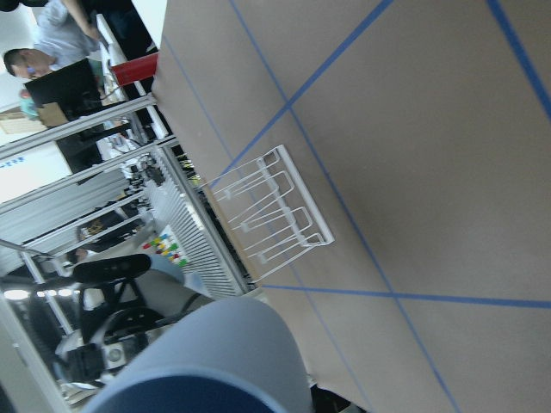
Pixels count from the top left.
Query: From the camera, how far is pixel (524, 392)?
Result: 55.9 cm
Query: Looking at this photo, what's the depth of pixel (517, 383)?
Result: 56.1 cm
Query: Guess how far pixel (292, 262) is from the lens.
Result: 106.6 cm
Query: How far back from the lens is pixel (492, 380)?
Result: 60.5 cm
Query: Tell me how far it is between pixel (524, 392) and pixel (545, 17).
Result: 49.7 cm
Query: Tell me whether pixel (288, 295) is closer to the camera than pixel (493, 197). (Y/N)
Result: N
Query: Please give distance of pixel (288, 295) from pixel (492, 380).
Result: 68.1 cm
